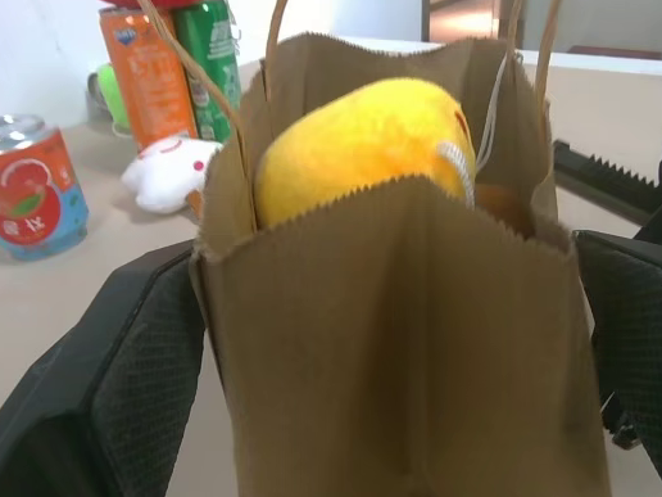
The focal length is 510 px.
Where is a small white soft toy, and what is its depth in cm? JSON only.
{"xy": [166, 172], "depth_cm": 37.7}
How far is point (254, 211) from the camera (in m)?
0.120
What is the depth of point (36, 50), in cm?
53.2
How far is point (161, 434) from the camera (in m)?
0.068
